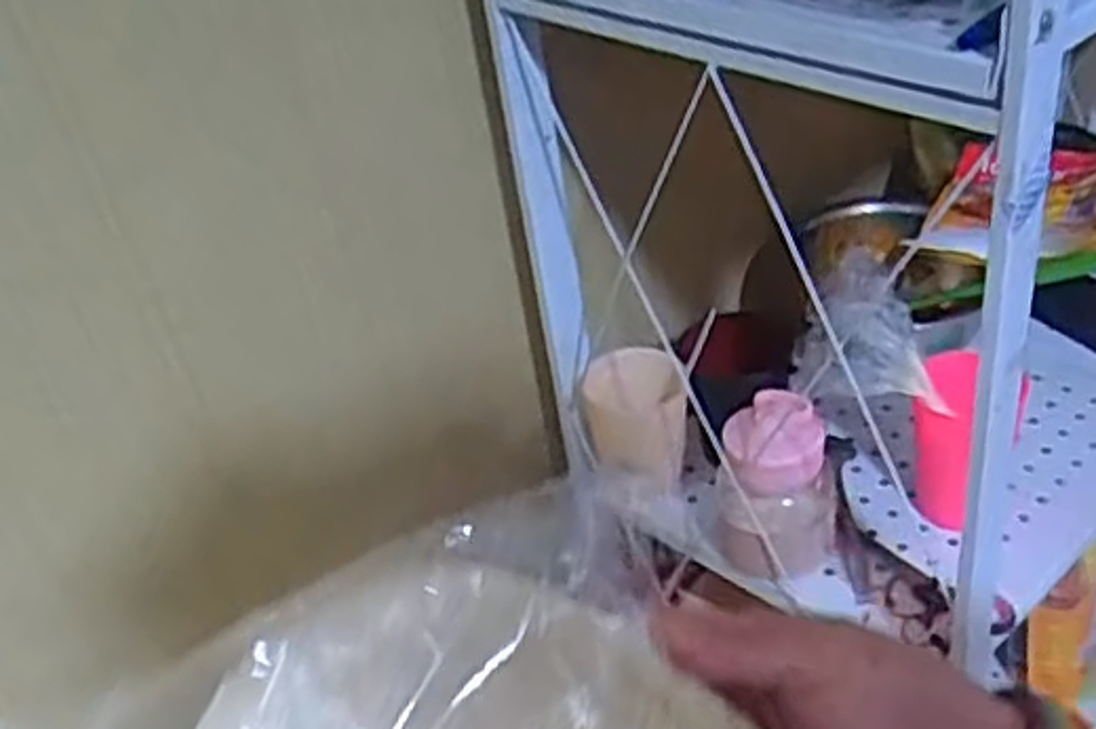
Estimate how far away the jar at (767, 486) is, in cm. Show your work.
Edges: (774, 388), (774, 583)
True size: about 12.9 cm
Size in the image = 583 - 388 = 195 px
Focal length: about 1180 px
Depth = focal length * true size / size in the image = 1180 * 12.9 / 195 = 78.1 cm
